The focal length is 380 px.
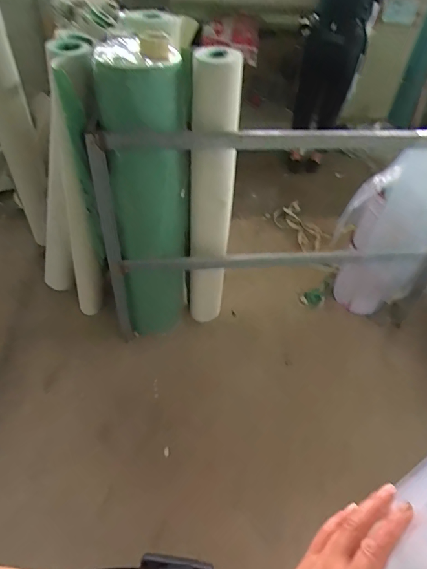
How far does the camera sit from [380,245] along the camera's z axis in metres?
1.799

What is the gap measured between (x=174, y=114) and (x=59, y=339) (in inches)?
44.66

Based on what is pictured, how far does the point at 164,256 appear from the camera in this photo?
1.552 metres

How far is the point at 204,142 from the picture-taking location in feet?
4.160

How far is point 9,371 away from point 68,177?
36.25 inches

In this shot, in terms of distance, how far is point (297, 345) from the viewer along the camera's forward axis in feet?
6.732

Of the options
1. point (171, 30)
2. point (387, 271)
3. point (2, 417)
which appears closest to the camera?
point (171, 30)

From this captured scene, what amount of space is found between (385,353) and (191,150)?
144.8 centimetres

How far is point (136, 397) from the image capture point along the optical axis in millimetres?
1633

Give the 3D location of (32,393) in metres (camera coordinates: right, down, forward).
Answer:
(-0.787, 0.473, 1.628)

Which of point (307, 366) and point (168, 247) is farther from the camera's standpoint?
point (307, 366)

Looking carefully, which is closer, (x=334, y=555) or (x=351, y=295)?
(x=334, y=555)

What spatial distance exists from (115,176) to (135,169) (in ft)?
0.223

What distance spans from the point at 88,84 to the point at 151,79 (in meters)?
0.178

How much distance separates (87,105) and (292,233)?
6.204 feet

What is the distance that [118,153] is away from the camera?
1157 millimetres

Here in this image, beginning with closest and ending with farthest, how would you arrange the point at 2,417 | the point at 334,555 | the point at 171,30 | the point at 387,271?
the point at 334,555 → the point at 171,30 → the point at 2,417 → the point at 387,271

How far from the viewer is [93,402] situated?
1.618 metres

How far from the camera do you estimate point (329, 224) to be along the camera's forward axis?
9.218 feet

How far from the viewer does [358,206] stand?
5.923ft

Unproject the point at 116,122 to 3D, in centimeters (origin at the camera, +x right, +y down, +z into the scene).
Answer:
(-28.2, -47.3, 109.6)

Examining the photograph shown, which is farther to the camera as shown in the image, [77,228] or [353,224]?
[353,224]

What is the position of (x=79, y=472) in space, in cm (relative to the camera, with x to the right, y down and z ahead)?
(-52.6, 73.9, 147.0)
